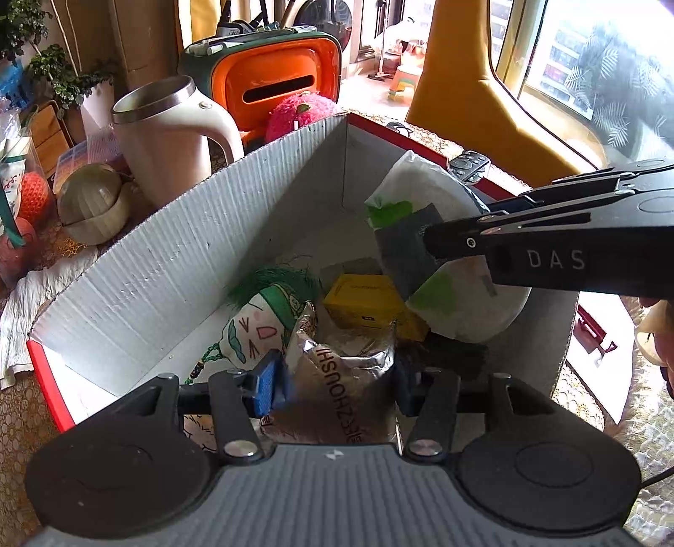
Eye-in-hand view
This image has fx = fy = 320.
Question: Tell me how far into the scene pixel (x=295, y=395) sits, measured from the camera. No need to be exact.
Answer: 12 cm

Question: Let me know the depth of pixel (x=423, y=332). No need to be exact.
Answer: 19 cm

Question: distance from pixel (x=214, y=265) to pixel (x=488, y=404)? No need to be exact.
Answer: 19 cm

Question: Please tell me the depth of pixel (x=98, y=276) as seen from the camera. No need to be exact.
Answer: 14 cm

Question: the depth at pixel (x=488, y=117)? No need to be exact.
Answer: 61 cm

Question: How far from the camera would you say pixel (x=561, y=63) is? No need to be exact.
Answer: 135 cm

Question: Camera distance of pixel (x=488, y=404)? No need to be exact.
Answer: 8 cm

